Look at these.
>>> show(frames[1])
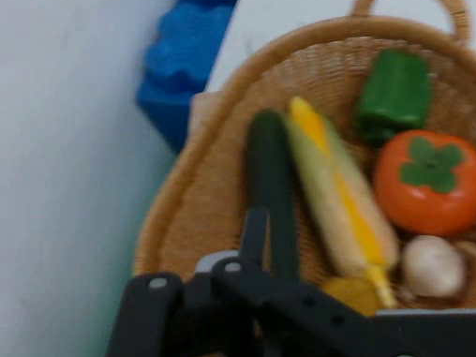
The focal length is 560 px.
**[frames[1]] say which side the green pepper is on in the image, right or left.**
right

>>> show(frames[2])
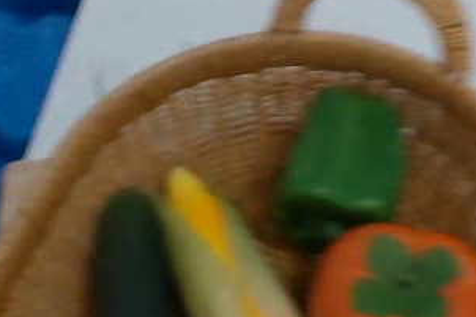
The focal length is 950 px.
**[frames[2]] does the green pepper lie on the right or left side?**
right

